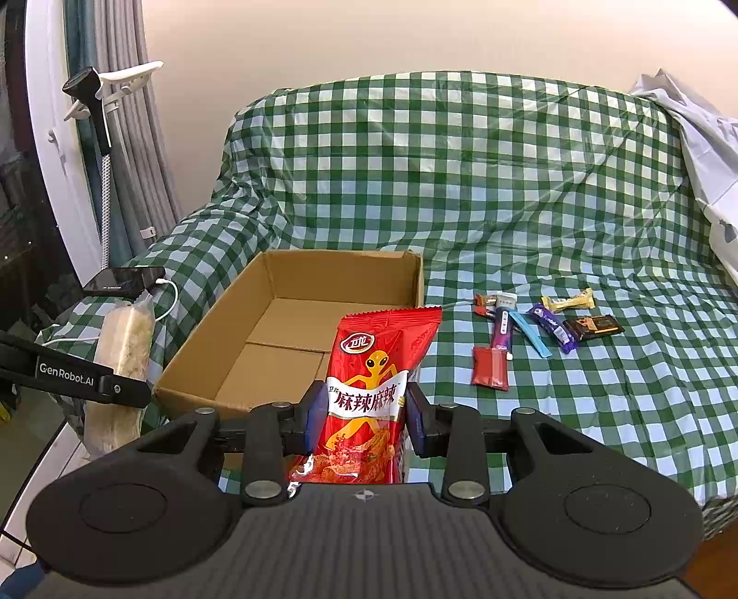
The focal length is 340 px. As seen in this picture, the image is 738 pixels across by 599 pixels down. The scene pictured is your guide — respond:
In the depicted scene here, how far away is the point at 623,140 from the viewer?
57.7 cm

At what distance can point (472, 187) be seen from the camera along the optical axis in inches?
27.24

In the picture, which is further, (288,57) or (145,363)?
(288,57)

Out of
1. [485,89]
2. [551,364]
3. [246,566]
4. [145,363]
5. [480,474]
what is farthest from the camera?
[485,89]

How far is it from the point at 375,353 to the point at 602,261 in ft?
2.446

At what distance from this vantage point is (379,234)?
75.9 centimetres

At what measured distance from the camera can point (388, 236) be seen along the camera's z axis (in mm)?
753

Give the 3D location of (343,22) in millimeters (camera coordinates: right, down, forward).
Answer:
(-58, -755, 680)

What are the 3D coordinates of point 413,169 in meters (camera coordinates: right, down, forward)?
(0.104, -0.302, 0.709)

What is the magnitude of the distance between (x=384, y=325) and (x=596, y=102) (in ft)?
2.743

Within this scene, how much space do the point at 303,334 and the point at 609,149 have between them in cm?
78.5

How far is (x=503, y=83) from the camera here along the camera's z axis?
1.991ft

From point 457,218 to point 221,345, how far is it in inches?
20.96

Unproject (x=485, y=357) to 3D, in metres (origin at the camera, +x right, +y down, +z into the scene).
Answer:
(0.177, 0.073, 0.486)

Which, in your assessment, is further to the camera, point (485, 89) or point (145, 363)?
point (485, 89)

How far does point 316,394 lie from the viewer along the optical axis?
117mm

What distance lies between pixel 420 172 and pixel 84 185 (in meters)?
1.022

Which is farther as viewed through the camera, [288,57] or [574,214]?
[288,57]

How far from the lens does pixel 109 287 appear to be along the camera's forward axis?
1.425ft

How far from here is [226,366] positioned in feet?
1.515

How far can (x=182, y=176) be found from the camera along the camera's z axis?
1.011 meters

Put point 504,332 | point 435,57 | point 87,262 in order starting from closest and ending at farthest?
point 504,332 < point 435,57 < point 87,262

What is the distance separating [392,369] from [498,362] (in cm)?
38.6
